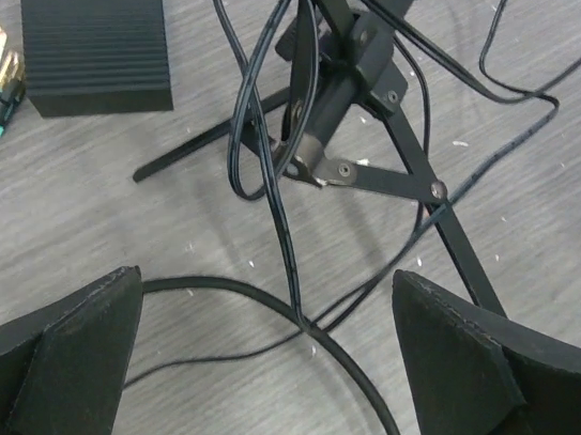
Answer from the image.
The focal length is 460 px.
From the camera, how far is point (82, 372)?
4.0 inches
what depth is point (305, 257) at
9.8 inches
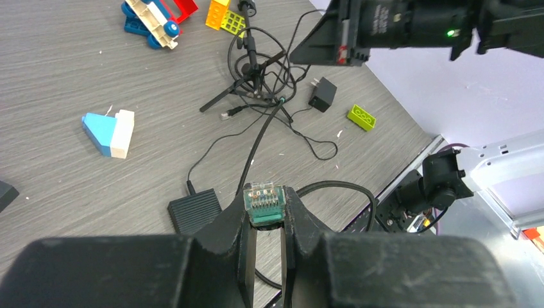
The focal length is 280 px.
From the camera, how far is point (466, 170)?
17.7 inches
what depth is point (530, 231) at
27.9 inches
